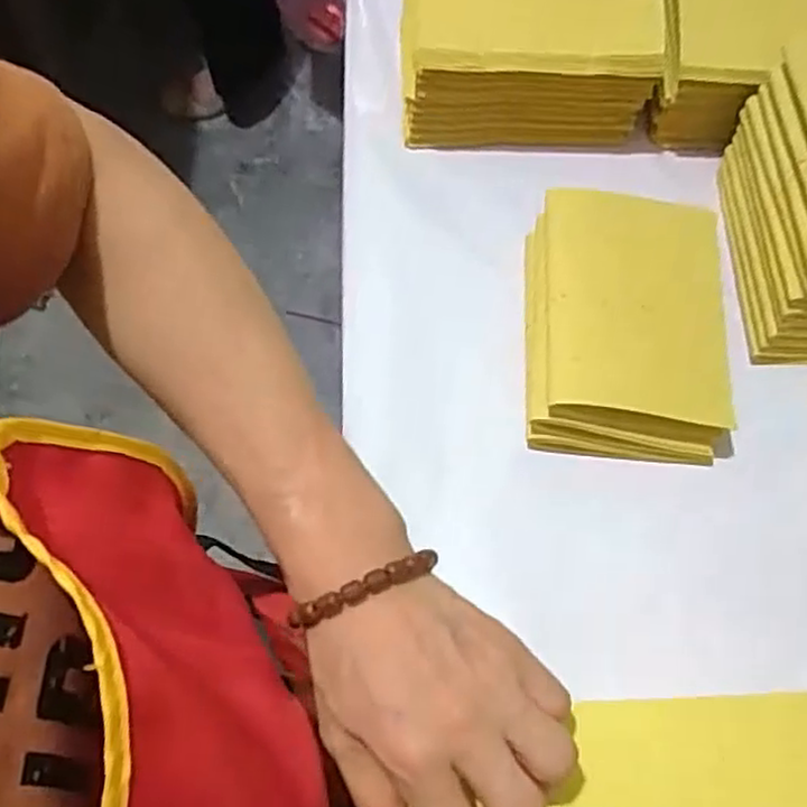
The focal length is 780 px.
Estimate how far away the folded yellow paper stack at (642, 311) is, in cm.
48.2
